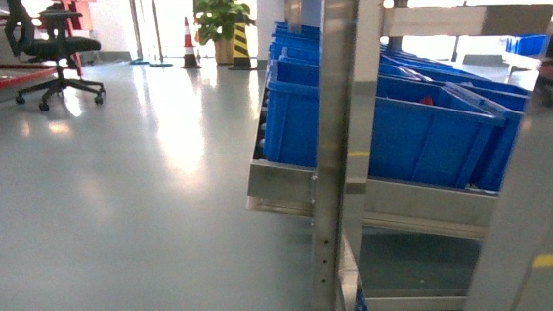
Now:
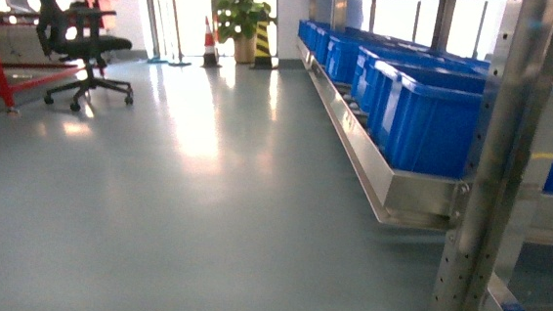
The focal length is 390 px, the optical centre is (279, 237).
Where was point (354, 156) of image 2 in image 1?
hidden
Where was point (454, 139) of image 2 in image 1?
[310, 131]
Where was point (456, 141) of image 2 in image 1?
[313, 133]
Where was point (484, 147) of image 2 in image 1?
[320, 137]
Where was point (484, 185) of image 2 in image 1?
[327, 173]
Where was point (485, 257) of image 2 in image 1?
[338, 241]
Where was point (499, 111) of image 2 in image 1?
[327, 104]
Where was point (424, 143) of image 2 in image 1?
[284, 135]
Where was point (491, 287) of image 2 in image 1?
[342, 269]
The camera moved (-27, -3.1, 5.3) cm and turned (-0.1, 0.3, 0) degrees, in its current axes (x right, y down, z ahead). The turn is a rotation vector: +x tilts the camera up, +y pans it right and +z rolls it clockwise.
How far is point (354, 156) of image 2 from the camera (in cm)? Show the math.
Same point in image 1: hidden, so can't triangulate
Depth by eye ≈ 105.2 cm
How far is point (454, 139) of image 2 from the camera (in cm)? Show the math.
Same point in image 1: (310, 131)
Lens distortion: small
Without the rotation = (310, 131) rotated by (0.1, -0.3, 0) degrees = (308, 130)
Parallax in x = 308 − 454 = -146 px
Pixels from centre = 308 − 279 = 29 px
Depth = (focal length × move right − pixels from centre × move ahead) / parallax = (390 × (-27) − 29 × 5.3) / (-146) = (-10530 − 153.7) / (-146) = -10683.7 / (-146) = 73.2 cm
